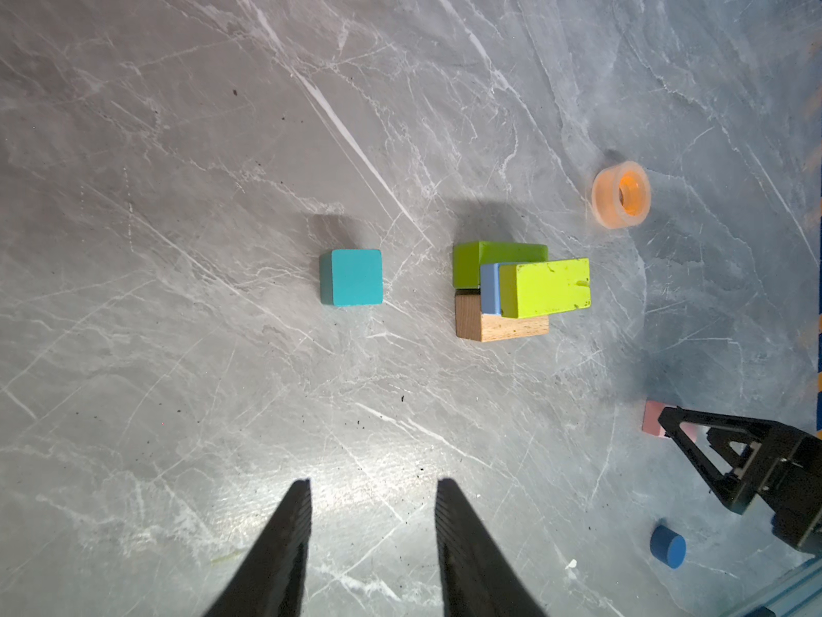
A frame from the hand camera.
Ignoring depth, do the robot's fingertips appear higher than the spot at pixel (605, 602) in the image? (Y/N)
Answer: Y
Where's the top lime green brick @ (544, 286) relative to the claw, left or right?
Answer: right
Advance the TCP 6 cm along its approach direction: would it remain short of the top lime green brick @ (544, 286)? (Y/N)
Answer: Y
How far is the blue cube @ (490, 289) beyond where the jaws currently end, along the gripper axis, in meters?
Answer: 0.133 m
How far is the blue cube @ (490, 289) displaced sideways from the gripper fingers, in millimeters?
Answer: right 75 mm
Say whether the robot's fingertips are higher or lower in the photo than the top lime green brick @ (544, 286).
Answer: lower
